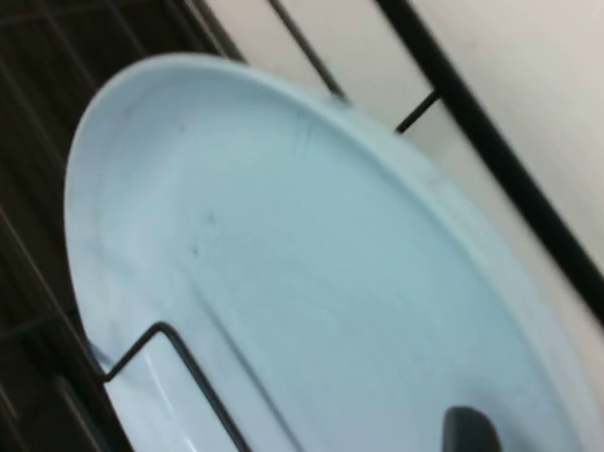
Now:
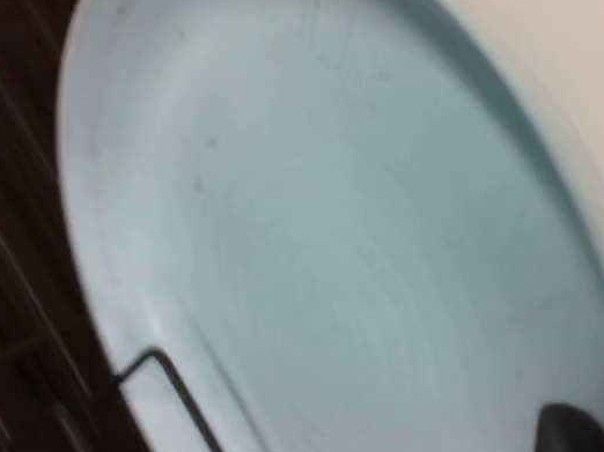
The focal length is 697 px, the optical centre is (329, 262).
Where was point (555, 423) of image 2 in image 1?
on the gripper
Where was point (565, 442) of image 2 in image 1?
on the gripper
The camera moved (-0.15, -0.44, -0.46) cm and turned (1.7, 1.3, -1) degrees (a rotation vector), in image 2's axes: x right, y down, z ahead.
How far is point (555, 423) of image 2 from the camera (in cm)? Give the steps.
Match in image 1: it moves with the camera, so can't triangulate
Depth ≈ 10.5 cm
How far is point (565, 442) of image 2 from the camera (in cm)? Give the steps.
Match in image 1: it moves with the camera, so can't triangulate
Depth ≈ 9.9 cm
